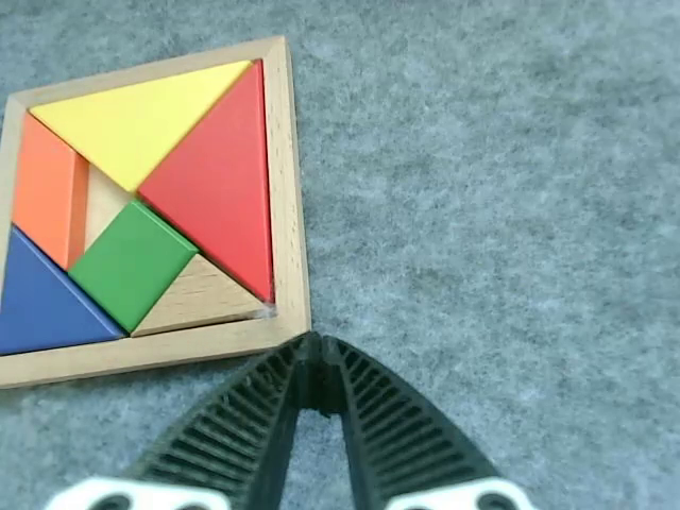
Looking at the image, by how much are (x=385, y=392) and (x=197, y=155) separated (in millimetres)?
111

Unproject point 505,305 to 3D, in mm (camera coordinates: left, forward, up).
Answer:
(-45, 143, -15)

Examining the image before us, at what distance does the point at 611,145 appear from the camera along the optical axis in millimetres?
152

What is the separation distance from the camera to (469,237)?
151 millimetres

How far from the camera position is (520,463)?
130mm

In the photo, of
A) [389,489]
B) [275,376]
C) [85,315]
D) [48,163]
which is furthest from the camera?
[48,163]

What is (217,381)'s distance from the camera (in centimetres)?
15.2

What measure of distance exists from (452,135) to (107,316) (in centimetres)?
12.9

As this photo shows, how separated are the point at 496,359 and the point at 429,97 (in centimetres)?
9.2

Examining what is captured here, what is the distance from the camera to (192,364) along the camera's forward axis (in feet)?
0.51

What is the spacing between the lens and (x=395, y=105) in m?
0.17

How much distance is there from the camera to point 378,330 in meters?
0.15

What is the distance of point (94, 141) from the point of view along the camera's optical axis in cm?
17.9

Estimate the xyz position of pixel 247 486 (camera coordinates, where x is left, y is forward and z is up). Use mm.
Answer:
(17, 79, -38)

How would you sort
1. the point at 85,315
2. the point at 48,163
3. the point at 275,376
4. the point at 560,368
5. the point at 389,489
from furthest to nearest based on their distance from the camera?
the point at 48,163
the point at 85,315
the point at 560,368
the point at 275,376
the point at 389,489

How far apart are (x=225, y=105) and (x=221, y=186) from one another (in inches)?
1.27

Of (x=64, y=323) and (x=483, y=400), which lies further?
(x=64, y=323)

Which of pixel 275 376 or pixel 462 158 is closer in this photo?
pixel 275 376

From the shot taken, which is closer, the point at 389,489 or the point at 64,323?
the point at 389,489

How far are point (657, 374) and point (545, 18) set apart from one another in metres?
0.12

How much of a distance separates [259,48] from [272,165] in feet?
0.16

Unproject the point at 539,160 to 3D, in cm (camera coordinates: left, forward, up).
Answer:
(-6.0, 15.5, 3.1)

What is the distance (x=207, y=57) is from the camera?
18.3 cm
